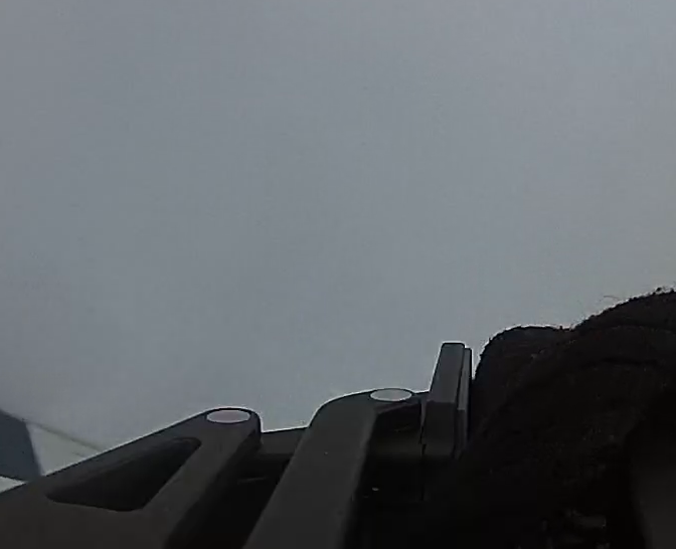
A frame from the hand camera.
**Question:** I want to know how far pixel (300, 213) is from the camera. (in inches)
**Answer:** Approximately 21.9 in

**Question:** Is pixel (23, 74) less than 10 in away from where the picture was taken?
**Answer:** No

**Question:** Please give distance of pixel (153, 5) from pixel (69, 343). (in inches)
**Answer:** Approximately 9.9 in

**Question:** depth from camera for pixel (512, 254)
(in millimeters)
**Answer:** Approximately 626 mm

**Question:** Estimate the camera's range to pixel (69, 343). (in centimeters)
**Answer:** Approximately 54.0 cm

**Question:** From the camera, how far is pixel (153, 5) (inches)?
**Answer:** Approximately 18.4 in

